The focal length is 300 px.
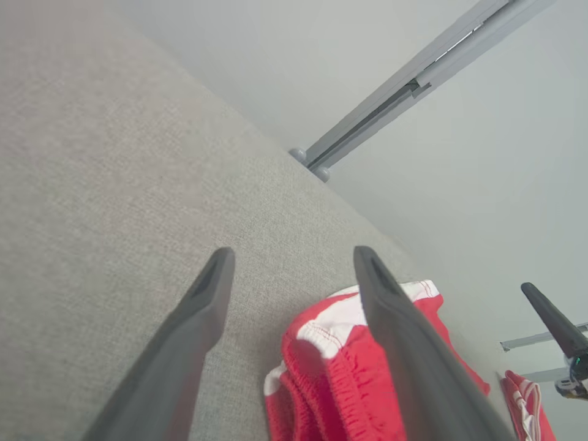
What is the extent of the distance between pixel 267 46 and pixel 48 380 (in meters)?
0.494

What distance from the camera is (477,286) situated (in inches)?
33.22

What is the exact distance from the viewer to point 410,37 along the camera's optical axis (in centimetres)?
44.2

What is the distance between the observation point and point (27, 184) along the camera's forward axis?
0.154 meters

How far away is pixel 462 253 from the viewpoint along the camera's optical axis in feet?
2.492

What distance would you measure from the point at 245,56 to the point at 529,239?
2.412 ft

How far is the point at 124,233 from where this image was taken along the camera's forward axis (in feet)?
0.582

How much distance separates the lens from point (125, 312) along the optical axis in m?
0.158

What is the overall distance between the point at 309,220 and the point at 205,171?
12.2cm

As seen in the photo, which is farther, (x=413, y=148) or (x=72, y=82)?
(x=413, y=148)

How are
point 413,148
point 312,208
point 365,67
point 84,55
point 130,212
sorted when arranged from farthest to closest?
point 413,148 > point 365,67 > point 312,208 > point 84,55 > point 130,212

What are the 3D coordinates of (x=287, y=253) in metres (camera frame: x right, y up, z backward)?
(-0.006, -0.030, -0.269)

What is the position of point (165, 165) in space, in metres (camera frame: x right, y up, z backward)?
(-0.097, 0.041, -0.225)

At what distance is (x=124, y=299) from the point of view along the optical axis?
16.0 centimetres

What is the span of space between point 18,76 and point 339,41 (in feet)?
1.354

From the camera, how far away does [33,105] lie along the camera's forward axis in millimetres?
176

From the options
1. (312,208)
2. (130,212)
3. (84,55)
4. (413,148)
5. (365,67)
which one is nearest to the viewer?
(130,212)

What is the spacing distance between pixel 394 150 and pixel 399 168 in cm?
4.5

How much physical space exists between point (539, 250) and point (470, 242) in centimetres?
16.6

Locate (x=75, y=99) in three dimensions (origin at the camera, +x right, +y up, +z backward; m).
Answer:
(-0.148, 0.082, -0.199)

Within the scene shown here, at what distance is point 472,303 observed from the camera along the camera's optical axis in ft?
2.960

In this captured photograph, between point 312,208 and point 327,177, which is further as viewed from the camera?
point 327,177
